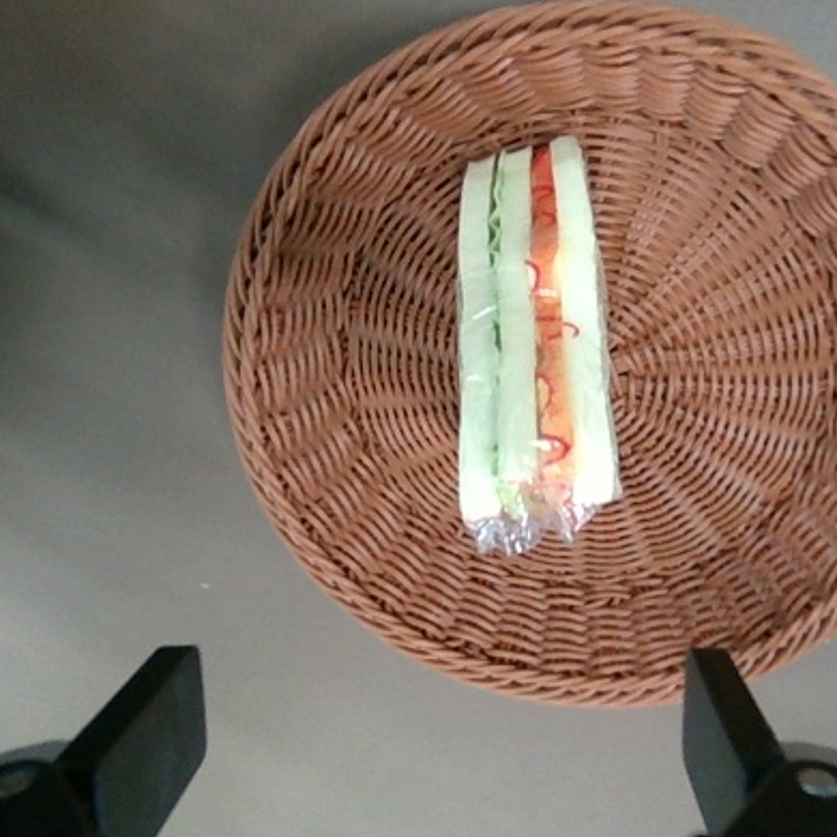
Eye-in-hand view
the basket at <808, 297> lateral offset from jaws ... Right 13.5 cm
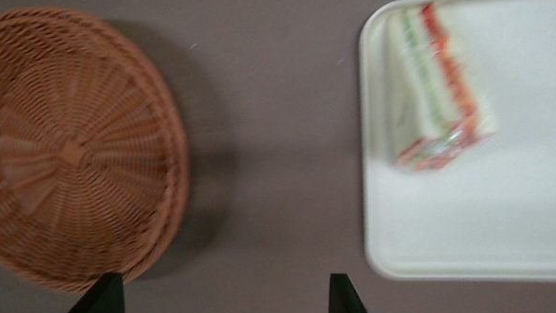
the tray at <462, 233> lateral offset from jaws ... Right 21.4 cm
